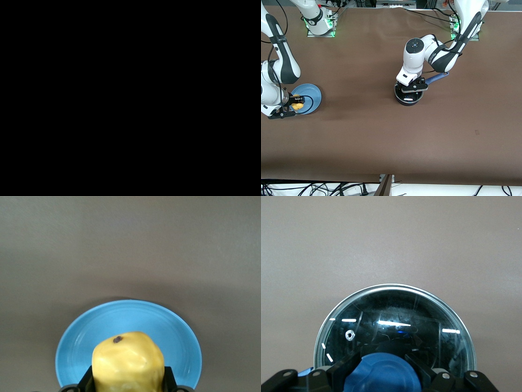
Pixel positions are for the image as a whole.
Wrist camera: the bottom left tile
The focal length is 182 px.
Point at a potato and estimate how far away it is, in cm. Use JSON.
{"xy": [128, 376], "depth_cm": 13.0}
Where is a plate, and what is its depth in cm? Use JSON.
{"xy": [180, 337], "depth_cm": 24.4}
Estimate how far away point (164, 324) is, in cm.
24.1
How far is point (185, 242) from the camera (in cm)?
22.3
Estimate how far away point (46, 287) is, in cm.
22.9
